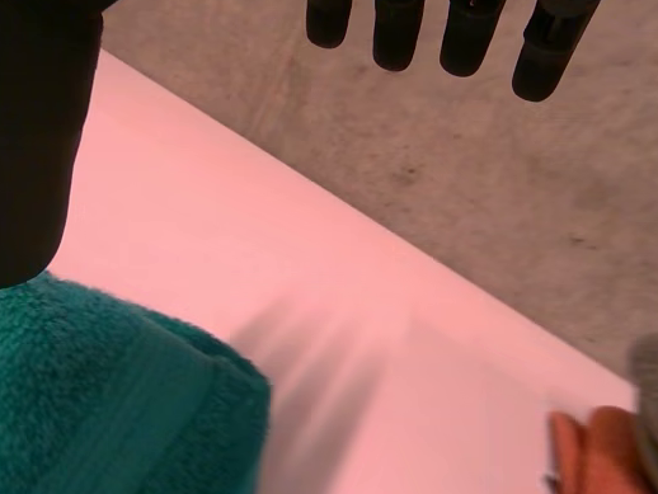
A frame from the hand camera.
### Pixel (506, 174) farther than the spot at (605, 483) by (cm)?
28.9 cm.

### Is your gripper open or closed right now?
My gripper looks open, with the thumb set well apart from the four fingers.

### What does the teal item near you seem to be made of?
It seems to be made of soft, fluffy fabric, like towel material.

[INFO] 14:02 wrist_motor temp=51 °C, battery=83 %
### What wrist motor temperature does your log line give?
51 °C

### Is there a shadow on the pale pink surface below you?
Yes, there is a shadow on the pale pink surface.

